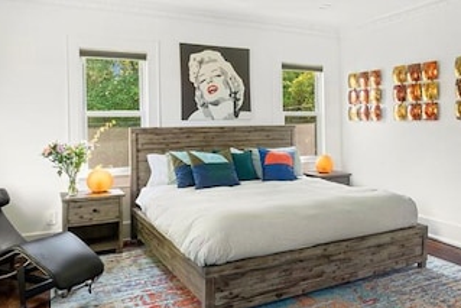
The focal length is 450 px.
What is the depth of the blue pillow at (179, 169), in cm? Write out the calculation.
Edge pixels: (177, 150), (185, 187)
Physical span ≈ 39.3 cm
Span in pixels = sqrt((185 - 177)^2 + (187 - 150)^2) = 38 px
Depth = focal length * physical span / span in pixels = 450 * 39.3 / 38 = 465.4 cm
